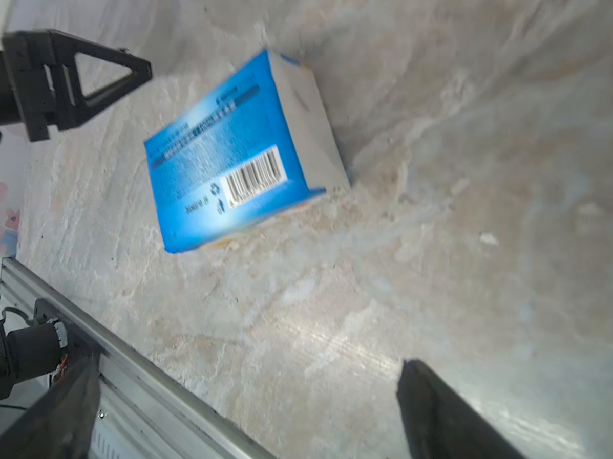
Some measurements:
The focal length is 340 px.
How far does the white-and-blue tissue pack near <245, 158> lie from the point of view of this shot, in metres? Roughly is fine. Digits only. 0.23
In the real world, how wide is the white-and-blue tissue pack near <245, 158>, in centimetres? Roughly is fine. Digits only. 10
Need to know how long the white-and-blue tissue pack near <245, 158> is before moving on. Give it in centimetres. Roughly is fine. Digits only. 15
